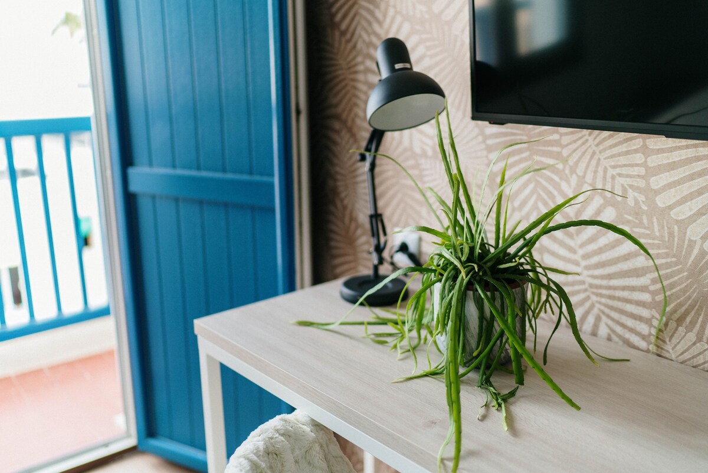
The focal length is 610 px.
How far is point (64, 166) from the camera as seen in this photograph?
3430mm

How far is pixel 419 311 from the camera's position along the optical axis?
115 cm

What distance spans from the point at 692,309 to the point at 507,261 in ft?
1.23

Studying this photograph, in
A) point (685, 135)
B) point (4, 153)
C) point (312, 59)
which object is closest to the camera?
point (685, 135)

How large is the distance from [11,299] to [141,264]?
1520mm

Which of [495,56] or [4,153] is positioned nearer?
[495,56]

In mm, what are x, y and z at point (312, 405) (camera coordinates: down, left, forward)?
(300, 73, 1088)

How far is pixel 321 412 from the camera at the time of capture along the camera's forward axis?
1.07 m

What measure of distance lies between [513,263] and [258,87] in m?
0.96

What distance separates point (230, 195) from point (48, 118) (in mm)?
1944

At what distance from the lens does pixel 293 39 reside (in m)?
1.66

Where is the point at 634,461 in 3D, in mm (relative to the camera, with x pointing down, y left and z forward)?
(311, -388, 848)

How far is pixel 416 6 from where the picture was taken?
1.50 meters

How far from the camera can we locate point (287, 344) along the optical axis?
1253 mm

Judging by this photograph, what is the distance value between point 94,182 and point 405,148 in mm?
2452

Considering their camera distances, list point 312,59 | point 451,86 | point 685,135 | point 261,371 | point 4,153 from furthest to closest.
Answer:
1. point 4,153
2. point 312,59
3. point 451,86
4. point 261,371
5. point 685,135

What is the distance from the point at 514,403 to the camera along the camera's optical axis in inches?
39.8

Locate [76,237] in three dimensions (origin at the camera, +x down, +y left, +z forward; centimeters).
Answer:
(0, 157, 346)

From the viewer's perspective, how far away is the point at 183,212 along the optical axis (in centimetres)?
202

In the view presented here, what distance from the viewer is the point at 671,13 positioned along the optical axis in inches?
38.9

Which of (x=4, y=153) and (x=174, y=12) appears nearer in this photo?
(x=174, y=12)

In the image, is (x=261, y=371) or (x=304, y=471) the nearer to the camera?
(x=304, y=471)

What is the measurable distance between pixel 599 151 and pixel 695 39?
0.30 meters
